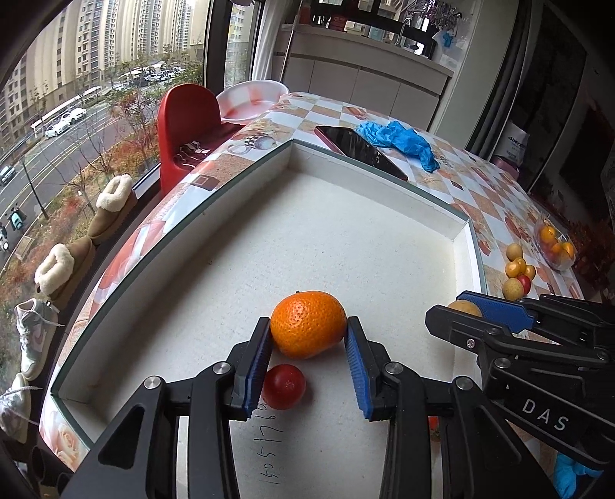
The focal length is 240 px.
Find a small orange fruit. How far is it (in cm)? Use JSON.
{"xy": [308, 321], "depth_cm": 10.0}
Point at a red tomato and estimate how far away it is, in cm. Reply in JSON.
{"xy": [285, 382], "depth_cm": 9.6}
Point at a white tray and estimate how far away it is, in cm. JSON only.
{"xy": [310, 217], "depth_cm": 20.1}
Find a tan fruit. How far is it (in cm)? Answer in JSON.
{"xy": [462, 305], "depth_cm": 12.1}
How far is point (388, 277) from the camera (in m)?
0.175
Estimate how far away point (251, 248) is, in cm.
16.7
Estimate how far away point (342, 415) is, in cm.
10.7
